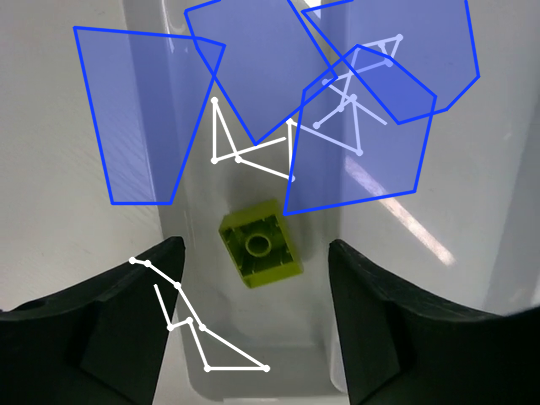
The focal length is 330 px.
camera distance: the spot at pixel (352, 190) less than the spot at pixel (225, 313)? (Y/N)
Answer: Y
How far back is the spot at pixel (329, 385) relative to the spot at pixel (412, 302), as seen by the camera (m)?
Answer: roughly 0.115 m
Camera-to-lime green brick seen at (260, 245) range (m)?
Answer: roughly 0.169 m
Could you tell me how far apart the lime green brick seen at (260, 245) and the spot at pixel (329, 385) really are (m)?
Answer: roughly 0.098 m
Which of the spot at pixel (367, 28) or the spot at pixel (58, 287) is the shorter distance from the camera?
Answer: the spot at pixel (367, 28)
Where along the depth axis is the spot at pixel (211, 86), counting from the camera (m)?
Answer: roughly 0.159 m
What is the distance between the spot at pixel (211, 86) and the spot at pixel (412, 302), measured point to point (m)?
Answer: roughly 0.130 m
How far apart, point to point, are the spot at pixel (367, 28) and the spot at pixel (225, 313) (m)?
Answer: roughly 0.177 m
